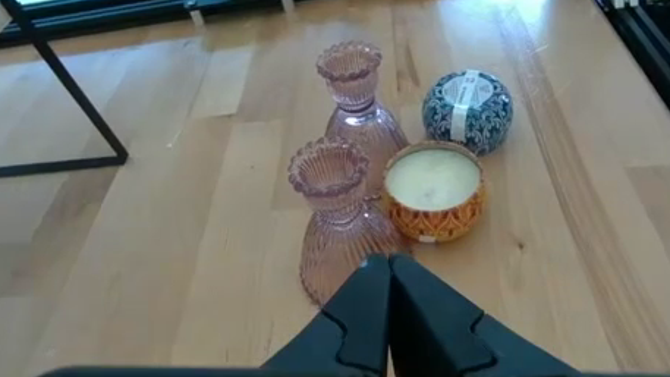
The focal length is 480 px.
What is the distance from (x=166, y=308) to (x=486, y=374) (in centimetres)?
27.4

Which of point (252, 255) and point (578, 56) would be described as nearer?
point (252, 255)

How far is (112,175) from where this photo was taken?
0.391 metres

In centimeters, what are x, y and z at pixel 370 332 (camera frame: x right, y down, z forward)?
(0.5, 2.1, 6.8)

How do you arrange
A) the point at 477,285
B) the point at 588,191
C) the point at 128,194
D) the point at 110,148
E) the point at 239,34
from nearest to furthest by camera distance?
the point at 477,285, the point at 588,191, the point at 128,194, the point at 110,148, the point at 239,34

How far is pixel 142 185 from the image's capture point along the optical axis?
0.376 metres

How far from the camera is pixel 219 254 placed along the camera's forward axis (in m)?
0.316

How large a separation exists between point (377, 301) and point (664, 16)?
0.616 m

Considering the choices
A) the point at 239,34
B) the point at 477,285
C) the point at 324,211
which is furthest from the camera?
the point at 239,34

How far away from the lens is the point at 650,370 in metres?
0.223

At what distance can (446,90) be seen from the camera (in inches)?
13.02

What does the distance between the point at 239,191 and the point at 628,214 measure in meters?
0.257

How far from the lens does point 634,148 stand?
0.313m

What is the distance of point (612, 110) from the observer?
1.113 feet

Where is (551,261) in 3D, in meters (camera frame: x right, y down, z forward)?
(0.124, 0.042, 0.269)

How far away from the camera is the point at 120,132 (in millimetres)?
429

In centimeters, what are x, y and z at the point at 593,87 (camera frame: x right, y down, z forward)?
(19.7, -7.7, 35.9)

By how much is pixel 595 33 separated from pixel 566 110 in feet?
0.357

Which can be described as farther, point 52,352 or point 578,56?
point 578,56

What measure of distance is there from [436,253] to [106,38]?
1.584 ft

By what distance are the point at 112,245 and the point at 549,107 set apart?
33.5 cm

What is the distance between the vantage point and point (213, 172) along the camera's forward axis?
372mm

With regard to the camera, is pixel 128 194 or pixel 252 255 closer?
pixel 252 255
